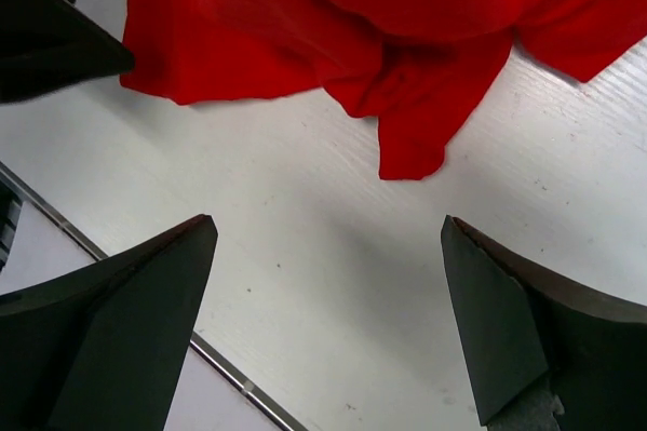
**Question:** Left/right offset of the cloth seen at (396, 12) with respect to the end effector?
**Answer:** 2.2 cm right, roughly.

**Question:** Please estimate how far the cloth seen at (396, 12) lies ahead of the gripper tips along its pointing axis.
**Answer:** 4.1 cm more.

